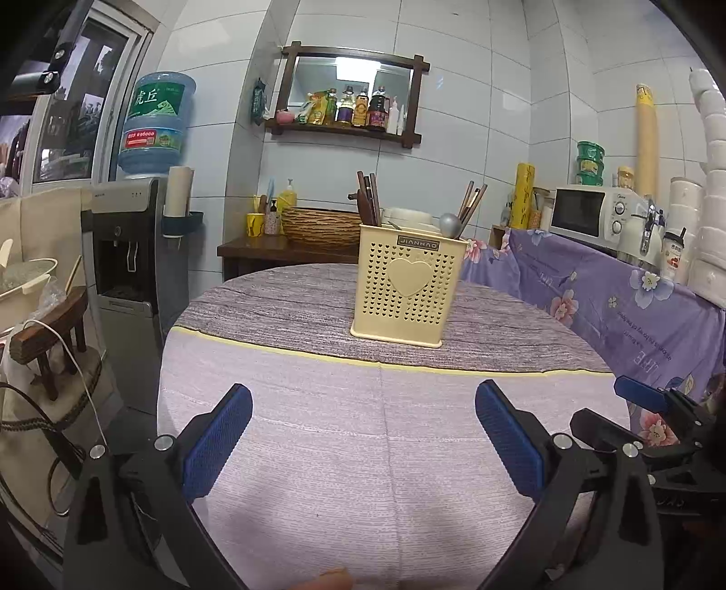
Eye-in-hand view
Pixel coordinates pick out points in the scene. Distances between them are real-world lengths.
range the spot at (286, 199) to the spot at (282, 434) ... 123 cm
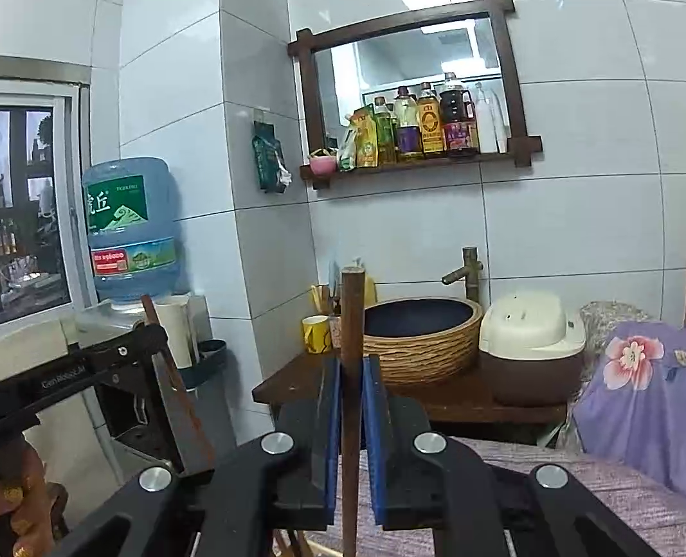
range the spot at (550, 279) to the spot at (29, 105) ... 171 cm
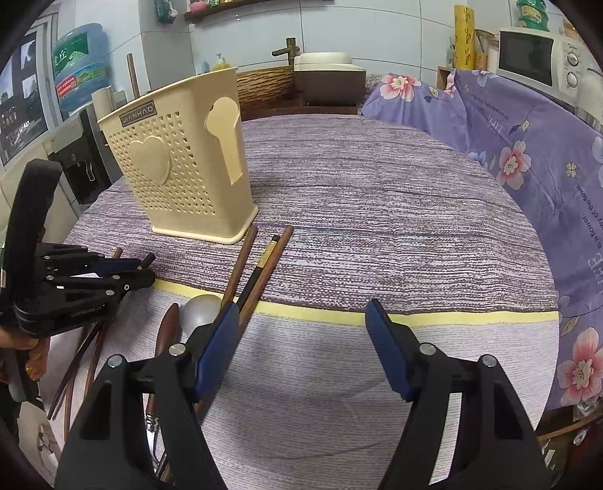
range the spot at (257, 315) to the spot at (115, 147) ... 21 cm
